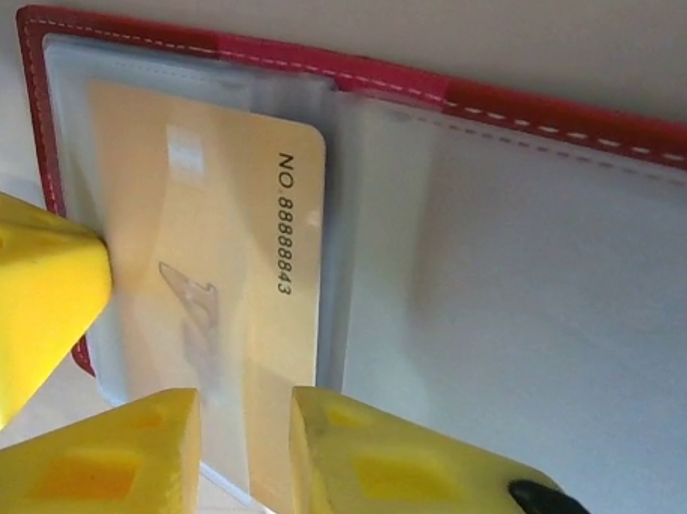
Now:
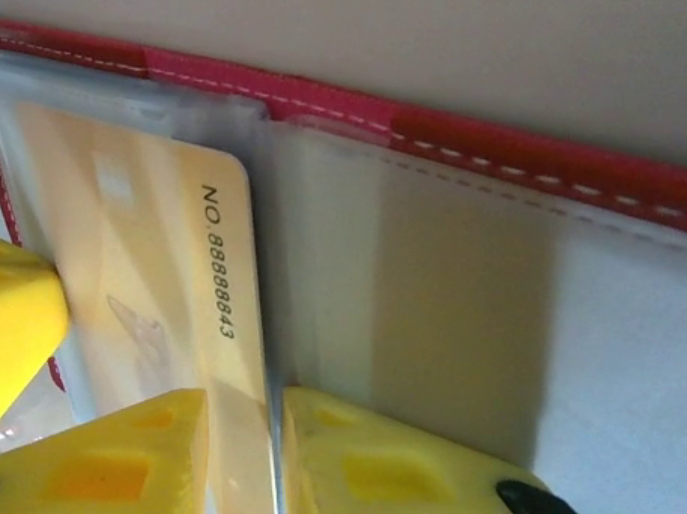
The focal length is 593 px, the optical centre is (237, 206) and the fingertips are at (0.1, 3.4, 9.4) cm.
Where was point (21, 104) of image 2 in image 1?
[93, 81]
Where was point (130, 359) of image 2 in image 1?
[175, 323]
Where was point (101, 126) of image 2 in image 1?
[177, 100]
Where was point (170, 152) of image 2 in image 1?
[248, 123]
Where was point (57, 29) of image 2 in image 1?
[126, 16]
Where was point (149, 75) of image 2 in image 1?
[220, 57]
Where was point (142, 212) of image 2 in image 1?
[210, 180]
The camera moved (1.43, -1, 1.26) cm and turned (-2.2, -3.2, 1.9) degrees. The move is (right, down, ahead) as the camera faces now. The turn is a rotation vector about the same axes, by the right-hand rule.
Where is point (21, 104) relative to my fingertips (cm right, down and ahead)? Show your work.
In image 1: (93, 81)
Lens distortion: small
Corrected for the turn = (93, 81) rotated by (2.2, 3.2, -1.9) degrees = (122, 63)
Shift in x = 122 − 21 = 101 px
Pixels from centre = 122 − 237 = -115 px
Depth = (focal length × move right − pixels from centre × move ahead) ÷ shift = (593 × 1.43 − (-115) × 1.26) ÷ 101 = (847.99 − (-144.9)) ÷ 101 = 992.89 ÷ 101 = 9.8 cm
Right of the camera = (x − centre x) × depth ÷ focal length = (21 − 237) × 9.8 ÷ 593 = -3.6 cm
Down from the camera = (y − centre y) × depth ÷ focal length = (104 − 206) × 9.8 ÷ 593 = -1.7 cm
From the fingertips = (right, down, depth) − fingertips = (-3.6, -1.7, 9.8) − (0.1, 3.4, 9.4) = (-3.7, -5.1, 0.4) cm
Between the fingers? no
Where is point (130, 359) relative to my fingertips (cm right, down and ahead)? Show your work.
In image 1: (175, 323)
Lens distortion: small
Corrected for the turn = (175, 323) rotated by (2.2, 3.2, -1.9) degrees = (212, 301)
Shift in x = 212 − 130 = 82 px
Pixels from centre = 212 − 237 = -25 px
Depth = (focal length × move right − pixels from centre × move ahead) ÷ shift = (593 × 1.43 − (-25) × 1.26) ÷ 82 = (847.99 − (-31.5)) ÷ 82 = 879.49 ÷ 82 = 10.7 cm
Right of the camera = (x − centre x) × depth ÷ focal length = (130 − 237) × 10.7 ÷ 593 = -1.9 cm
Down from the camera = (y − centre y) × depth ÷ focal length = (359 − 206) × 10.7 ÷ 593 = 2.8 cm
From the fingertips = (right, down, depth) − fingertips = (-1.9, 2.8, 10.7) − (0.1, 3.4, 9.4) = (-2.0, -0.6, 1.3) cm
Between the fingers? maybe
